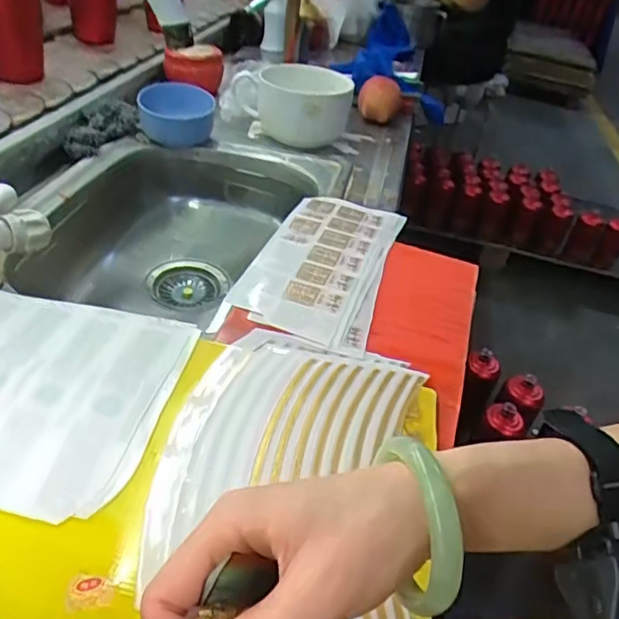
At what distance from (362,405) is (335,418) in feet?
0.087

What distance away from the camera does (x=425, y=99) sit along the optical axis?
109.8 centimetres

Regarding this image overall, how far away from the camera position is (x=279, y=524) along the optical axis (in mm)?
221

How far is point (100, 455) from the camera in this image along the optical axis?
382 mm

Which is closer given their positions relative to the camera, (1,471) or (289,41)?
(1,471)

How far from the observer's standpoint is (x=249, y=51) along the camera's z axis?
120.6 cm

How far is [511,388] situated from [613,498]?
0.928m

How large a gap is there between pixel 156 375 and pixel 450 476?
267mm

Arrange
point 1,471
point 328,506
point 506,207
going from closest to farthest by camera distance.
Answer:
point 328,506 → point 1,471 → point 506,207

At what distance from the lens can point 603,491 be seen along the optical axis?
0.280 meters

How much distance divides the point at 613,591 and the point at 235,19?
1296mm

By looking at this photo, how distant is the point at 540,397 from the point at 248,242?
72.9cm

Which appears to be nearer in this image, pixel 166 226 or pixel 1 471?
pixel 1 471

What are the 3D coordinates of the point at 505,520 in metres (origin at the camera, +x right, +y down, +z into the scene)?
(0.094, 0.101, 0.270)

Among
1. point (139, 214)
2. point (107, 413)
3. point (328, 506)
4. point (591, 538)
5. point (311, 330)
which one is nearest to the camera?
point (328, 506)

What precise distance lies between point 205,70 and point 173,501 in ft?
2.877

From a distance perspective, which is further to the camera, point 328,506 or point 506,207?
point 506,207

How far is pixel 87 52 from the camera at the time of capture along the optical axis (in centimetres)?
101.8

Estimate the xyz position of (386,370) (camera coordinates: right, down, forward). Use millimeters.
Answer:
(65, 52, 475)

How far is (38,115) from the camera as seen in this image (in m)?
0.779

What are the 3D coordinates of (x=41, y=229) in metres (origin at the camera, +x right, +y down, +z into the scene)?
(-0.252, -0.076, 0.530)

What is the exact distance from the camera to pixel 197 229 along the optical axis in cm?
81.4

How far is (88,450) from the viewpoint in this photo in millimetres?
385
